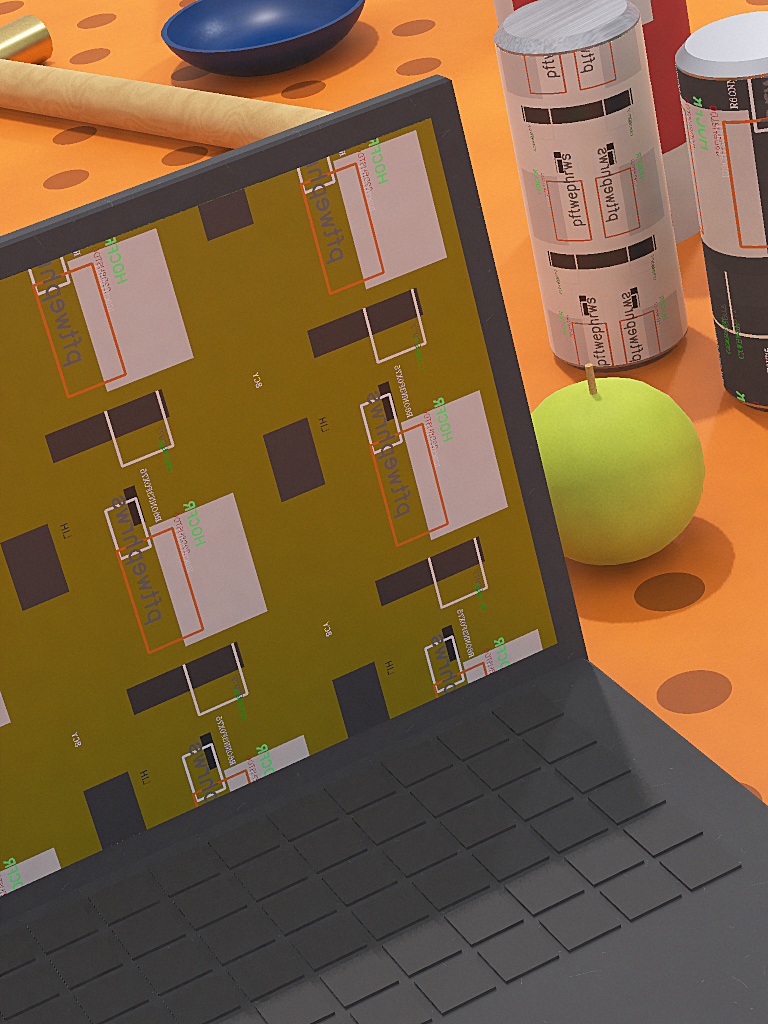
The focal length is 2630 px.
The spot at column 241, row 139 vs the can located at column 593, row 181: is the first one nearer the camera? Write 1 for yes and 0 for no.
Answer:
0
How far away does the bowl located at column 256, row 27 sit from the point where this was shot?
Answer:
55.1 inches
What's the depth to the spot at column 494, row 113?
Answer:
48.9 inches
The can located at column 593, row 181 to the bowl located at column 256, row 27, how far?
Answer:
19.4 inches
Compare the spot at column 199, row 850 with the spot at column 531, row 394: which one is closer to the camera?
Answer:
the spot at column 199, row 850
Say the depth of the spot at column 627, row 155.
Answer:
37.3 inches
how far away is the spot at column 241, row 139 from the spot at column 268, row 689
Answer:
21.1 inches
